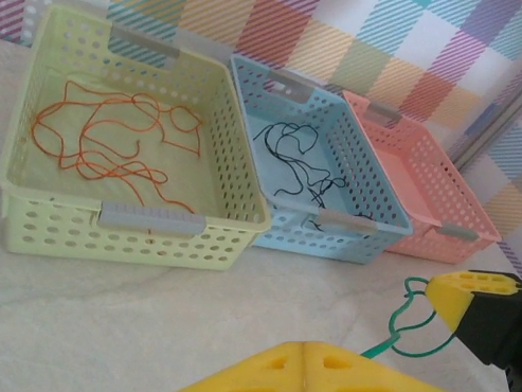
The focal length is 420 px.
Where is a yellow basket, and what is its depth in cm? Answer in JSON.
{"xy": [58, 213], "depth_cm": 29.6}
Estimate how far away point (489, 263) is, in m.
0.738
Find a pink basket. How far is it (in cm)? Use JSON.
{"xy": [453, 227], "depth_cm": 56.1}
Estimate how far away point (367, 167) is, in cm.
59.5
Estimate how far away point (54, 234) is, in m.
0.316
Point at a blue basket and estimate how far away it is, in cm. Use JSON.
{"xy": [360, 220], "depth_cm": 45.4}
